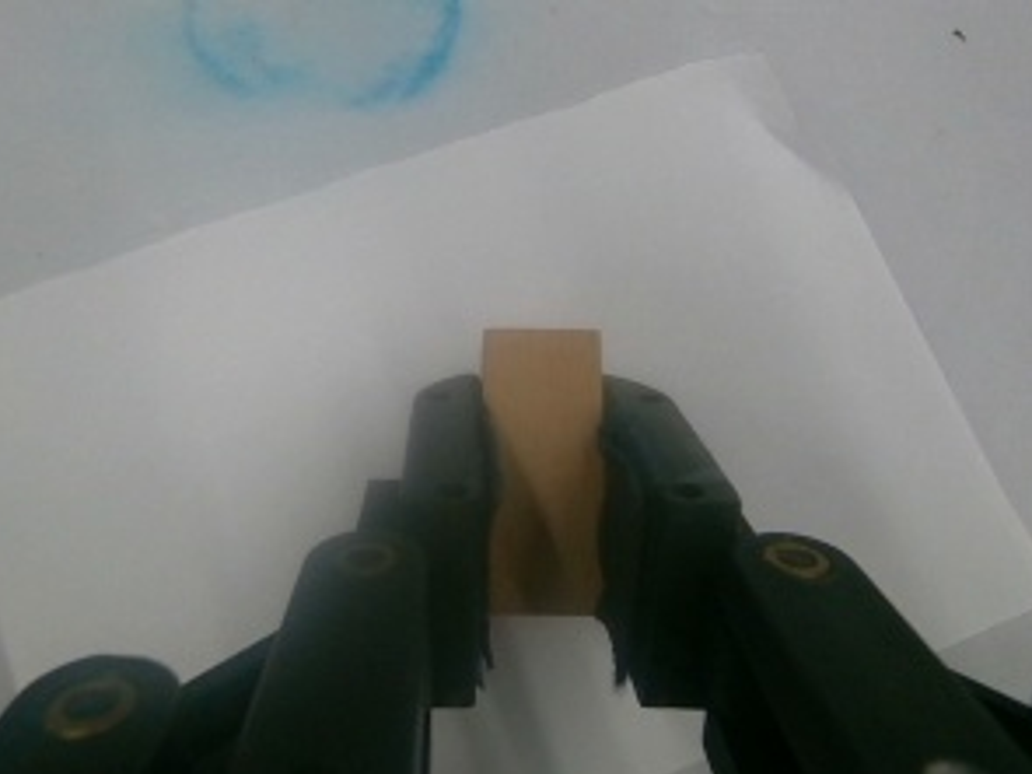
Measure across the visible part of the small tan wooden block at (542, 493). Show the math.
Actual size ≈ 3.4 cm
Opposite edges: (542, 330), (542, 614)
Apparent size = 614 - 330 = 284 px
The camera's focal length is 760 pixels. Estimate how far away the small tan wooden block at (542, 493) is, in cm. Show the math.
Depth = focal length · actual size / apparent size = 760 · 3.4 / 284 = 9.1 cm
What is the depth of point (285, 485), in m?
0.113
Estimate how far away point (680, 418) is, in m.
0.088
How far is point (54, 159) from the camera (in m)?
0.124
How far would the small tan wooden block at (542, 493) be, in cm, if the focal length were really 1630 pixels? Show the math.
Depth = focal length · actual size / apparent size = 1630 · 3.4 / 284 = 19.5 cm
